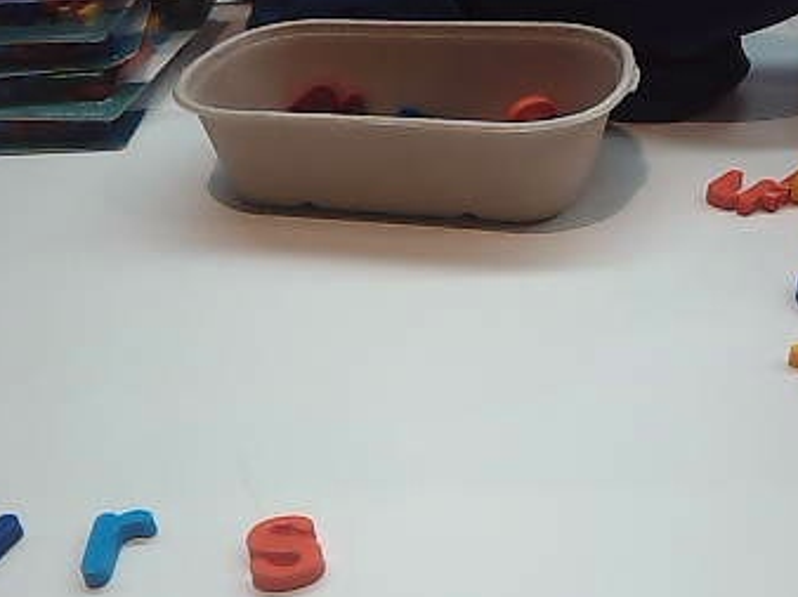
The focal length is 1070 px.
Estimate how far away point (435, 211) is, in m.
0.437
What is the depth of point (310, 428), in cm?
33.7
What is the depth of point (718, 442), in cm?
31.8
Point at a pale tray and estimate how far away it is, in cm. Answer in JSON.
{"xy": [407, 121], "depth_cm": 40.6}
